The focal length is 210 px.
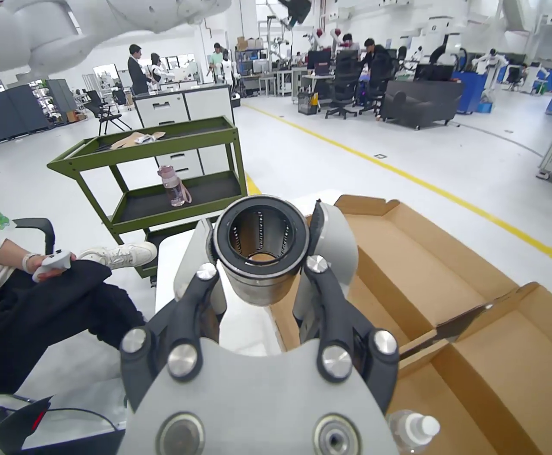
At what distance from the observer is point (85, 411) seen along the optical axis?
44.6 cm

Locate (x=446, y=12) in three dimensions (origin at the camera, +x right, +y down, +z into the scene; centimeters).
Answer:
(373.1, -435.0, 374.3)

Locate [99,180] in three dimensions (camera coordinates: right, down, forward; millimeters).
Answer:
(-2056, -453, 2387)

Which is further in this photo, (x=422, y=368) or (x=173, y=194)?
(x=173, y=194)

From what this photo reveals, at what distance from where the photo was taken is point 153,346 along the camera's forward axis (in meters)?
0.065

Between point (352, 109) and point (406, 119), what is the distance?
1118mm

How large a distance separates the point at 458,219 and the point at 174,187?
183.1cm

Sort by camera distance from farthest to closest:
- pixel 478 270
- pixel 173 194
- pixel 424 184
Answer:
pixel 424 184 > pixel 173 194 > pixel 478 270

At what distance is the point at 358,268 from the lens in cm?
42.3

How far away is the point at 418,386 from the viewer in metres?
0.275

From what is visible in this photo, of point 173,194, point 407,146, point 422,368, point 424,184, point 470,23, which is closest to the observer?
point 422,368

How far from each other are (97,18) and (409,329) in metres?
0.748

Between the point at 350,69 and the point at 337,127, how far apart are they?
1001 millimetres

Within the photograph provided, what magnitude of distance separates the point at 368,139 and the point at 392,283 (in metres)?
2.835

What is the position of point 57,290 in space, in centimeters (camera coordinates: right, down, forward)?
(-49.1, 16.6, 43.9)

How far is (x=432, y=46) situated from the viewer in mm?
2458

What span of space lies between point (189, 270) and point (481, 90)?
5.038 meters

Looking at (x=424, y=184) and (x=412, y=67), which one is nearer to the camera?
(x=424, y=184)

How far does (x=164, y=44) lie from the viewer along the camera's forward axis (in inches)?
186.60

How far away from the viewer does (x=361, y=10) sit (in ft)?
15.512

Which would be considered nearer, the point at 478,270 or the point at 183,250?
the point at 478,270

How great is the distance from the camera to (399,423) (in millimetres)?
183

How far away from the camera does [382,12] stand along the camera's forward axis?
4.458m
